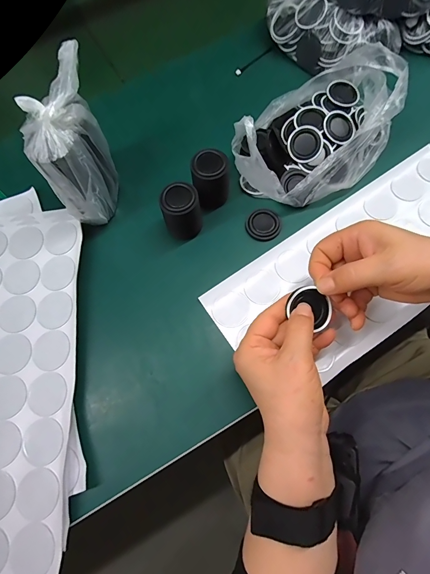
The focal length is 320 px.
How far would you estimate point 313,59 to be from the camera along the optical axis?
16.41 inches

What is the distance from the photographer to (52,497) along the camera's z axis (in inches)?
10.94

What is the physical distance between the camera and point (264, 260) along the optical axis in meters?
0.347

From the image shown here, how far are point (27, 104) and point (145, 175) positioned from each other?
6.03 inches

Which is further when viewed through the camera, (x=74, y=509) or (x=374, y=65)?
(x=374, y=65)

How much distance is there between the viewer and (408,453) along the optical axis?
31.1cm

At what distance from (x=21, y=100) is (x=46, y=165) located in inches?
2.13

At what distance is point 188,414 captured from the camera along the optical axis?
307 mm

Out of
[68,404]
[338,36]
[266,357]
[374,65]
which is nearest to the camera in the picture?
[266,357]

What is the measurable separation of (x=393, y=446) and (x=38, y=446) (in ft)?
1.127

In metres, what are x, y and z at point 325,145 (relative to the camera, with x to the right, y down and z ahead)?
(0.126, -0.161, 0.366)

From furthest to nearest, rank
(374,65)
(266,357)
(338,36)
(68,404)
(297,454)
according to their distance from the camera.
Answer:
1. (338,36)
2. (374,65)
3. (68,404)
4. (266,357)
5. (297,454)

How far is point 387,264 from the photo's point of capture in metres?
0.236

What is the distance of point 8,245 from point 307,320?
13.13 inches

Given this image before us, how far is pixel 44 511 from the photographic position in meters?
0.275

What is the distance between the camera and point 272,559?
23.6 cm

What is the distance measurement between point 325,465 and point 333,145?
0.324 metres

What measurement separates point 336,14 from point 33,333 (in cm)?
50.6

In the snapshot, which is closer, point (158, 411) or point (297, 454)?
point (297, 454)

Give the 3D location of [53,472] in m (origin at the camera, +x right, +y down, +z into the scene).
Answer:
(-0.143, 0.163, 0.285)

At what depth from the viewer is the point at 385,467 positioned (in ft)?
1.029

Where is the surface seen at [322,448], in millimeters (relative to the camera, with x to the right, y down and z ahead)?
(79, 119, 237)

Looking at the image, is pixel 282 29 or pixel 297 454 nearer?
pixel 297 454
